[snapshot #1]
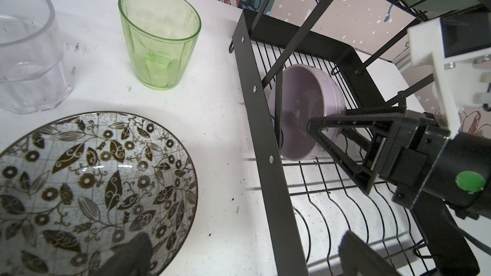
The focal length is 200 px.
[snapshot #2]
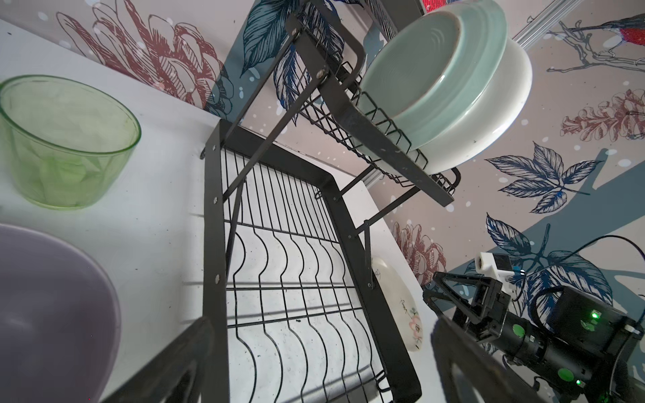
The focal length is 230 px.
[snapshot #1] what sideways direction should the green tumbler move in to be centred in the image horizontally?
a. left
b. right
b
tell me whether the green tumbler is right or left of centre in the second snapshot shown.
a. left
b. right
a
